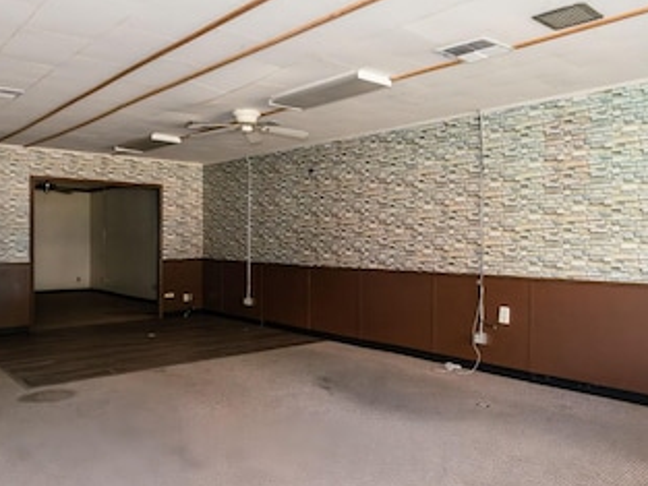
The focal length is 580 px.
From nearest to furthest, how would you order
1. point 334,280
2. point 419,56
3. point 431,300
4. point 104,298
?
point 419,56 → point 431,300 → point 334,280 → point 104,298

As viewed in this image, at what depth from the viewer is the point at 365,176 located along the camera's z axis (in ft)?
24.5

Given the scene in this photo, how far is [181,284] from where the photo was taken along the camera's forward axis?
10779mm

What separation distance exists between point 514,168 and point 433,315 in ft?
6.43

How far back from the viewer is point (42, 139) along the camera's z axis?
27.9 ft

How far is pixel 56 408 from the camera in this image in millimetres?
5111

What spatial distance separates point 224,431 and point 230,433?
0.24 ft

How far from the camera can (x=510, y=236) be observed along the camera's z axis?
5.77m

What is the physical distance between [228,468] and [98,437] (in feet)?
3.92

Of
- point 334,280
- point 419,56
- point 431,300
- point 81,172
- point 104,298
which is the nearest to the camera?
point 419,56

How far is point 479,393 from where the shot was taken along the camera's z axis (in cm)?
525

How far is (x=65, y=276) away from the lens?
15028 millimetres

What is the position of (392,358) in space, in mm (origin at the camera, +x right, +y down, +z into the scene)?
(842, 1381, 6880)

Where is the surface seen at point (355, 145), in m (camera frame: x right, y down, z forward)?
(0.44, -1.27, 7.60)

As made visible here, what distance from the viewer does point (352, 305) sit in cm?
773

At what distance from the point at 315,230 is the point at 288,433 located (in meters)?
4.35

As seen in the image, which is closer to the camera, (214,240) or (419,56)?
(419,56)

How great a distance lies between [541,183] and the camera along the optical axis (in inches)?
215

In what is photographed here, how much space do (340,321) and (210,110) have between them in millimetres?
3301

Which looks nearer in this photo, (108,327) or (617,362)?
(617,362)

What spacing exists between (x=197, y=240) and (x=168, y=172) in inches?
52.3

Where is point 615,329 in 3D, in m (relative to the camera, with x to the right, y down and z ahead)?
(2.61, 0.78, 4.91)

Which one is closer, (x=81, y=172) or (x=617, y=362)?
(x=617, y=362)
